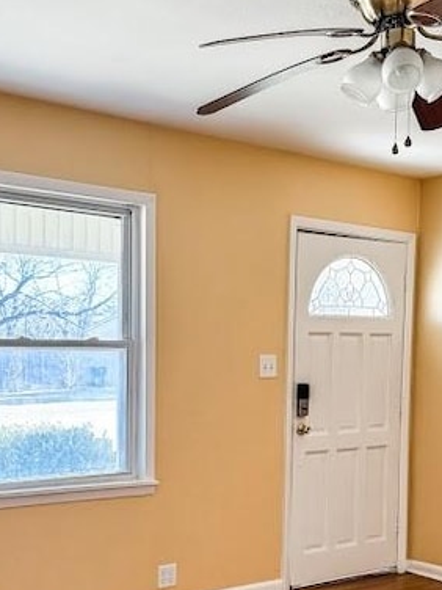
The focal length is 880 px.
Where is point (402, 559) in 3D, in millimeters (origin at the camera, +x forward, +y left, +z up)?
(5479, -1168, -1694)

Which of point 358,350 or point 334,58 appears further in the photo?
point 358,350

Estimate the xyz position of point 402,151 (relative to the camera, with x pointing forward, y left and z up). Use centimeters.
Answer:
(497, -98, 76)

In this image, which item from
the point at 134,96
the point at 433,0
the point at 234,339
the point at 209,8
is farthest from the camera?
the point at 234,339

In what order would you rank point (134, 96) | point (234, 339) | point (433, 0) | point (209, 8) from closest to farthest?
point (433, 0) < point (209, 8) < point (134, 96) < point (234, 339)

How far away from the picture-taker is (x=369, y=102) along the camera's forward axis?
2.78 metres

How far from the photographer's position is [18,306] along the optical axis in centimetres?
404

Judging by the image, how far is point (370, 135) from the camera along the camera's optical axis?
458 cm

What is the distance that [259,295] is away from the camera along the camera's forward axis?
15.9 ft

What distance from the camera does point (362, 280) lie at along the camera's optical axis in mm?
5405

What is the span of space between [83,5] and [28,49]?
1.66 ft

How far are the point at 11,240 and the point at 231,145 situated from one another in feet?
4.46

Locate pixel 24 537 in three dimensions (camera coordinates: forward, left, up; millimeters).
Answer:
(3903, 908, -1112)

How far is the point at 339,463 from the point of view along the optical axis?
17.0ft

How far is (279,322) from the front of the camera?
4.94 metres

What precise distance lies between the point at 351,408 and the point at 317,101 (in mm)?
2024

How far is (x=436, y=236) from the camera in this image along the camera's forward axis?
5553 millimetres

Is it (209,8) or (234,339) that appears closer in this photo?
(209,8)

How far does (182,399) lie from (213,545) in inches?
32.4

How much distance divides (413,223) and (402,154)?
73 cm

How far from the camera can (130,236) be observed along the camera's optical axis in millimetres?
4443

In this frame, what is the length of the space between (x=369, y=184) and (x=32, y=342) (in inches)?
94.6

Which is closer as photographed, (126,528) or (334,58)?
(334,58)
